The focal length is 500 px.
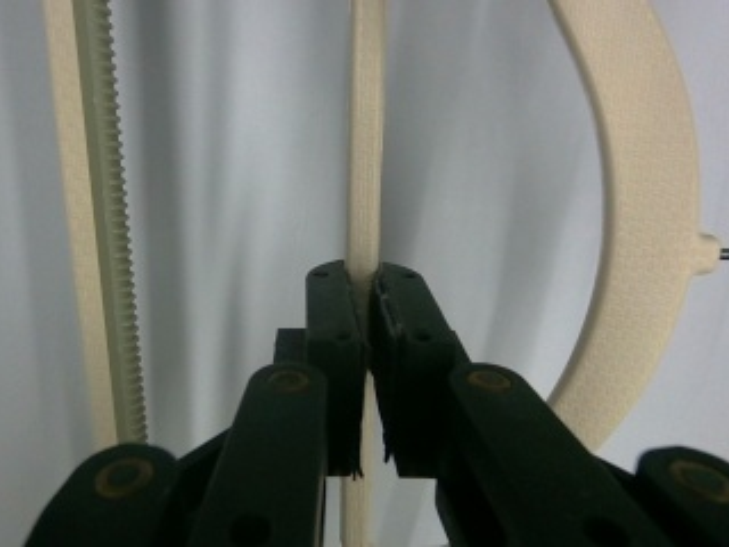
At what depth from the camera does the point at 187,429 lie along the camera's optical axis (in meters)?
0.14

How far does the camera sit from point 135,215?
13.0cm

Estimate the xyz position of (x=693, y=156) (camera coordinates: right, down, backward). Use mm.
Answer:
(51, -18, -82)

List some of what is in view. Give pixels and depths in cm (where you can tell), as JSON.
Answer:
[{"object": "curved shoulder", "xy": [636, 206], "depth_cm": 8.4}, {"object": "hanger", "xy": [365, 172]}, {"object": "ridged bar", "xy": [96, 229], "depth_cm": 9.0}]

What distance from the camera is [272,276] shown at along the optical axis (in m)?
0.14

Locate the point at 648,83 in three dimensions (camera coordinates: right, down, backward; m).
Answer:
(0.043, -0.029, -0.080)

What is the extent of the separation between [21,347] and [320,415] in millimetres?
109

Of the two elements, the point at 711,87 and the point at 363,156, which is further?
the point at 711,87

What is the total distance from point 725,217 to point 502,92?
106mm

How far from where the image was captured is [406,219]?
156mm

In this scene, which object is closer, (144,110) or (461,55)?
(144,110)

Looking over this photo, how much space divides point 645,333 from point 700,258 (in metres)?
0.01

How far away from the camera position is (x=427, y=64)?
0.15 metres

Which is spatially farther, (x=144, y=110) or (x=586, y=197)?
(x=586, y=197)

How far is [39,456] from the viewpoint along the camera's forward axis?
132 millimetres

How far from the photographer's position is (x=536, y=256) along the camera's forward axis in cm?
17.3

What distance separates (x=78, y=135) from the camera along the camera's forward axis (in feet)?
0.28
